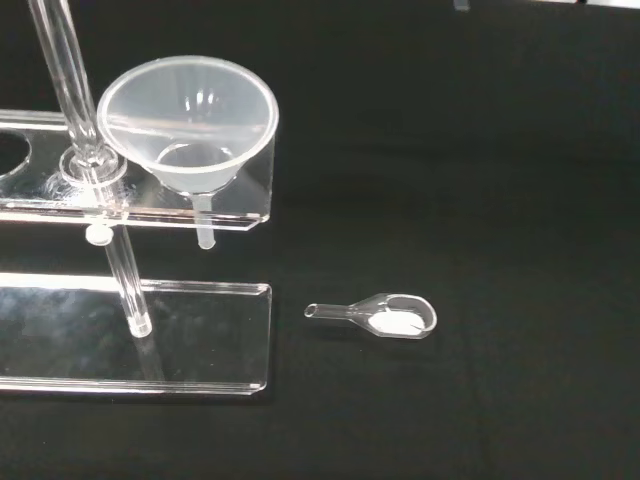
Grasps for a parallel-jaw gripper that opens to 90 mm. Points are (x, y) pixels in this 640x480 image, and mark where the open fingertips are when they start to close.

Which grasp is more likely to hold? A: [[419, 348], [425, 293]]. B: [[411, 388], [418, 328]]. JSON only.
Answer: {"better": "A", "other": "slips"}

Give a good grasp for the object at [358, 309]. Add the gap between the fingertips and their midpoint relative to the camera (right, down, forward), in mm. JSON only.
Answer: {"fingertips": [[372, 340], [379, 286]], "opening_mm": 53, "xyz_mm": [44, 59, 502]}

